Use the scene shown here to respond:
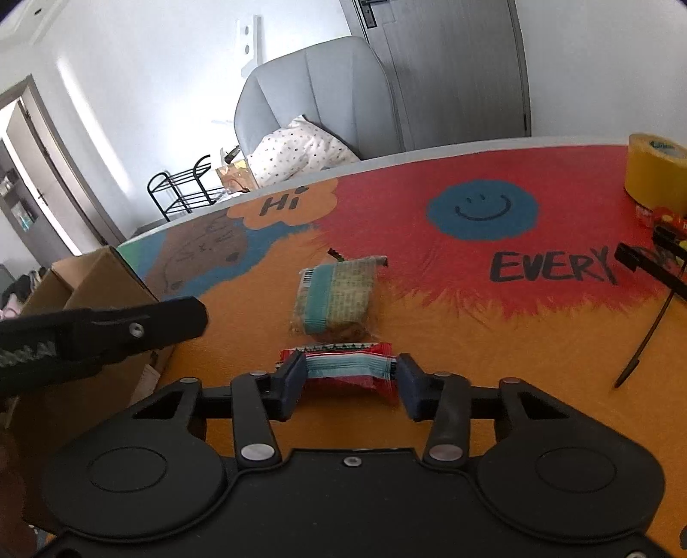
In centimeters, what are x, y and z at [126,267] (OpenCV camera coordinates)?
(-16.0, -1.2, 18.6)

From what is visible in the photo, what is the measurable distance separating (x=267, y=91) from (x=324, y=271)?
2.729 feet

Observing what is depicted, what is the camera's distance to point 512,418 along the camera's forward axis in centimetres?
6.6

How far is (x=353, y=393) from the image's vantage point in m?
0.166

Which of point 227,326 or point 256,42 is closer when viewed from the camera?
point 227,326

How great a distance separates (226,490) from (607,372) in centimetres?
17.4

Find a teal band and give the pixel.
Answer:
(320, 299)

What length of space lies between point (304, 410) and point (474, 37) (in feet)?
5.829

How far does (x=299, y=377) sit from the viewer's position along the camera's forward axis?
120mm

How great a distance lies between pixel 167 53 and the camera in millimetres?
1326

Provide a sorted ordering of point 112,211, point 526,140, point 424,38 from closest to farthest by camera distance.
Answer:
point 526,140 < point 424,38 < point 112,211

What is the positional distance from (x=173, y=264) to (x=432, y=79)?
5.304 ft

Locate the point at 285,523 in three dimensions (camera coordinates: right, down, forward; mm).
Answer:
(-10, 37, 39)

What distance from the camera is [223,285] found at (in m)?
0.274

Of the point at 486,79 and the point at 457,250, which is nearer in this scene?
the point at 457,250

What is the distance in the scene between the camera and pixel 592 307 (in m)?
0.151

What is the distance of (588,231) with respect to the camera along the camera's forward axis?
0.190 m

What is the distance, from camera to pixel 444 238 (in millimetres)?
230
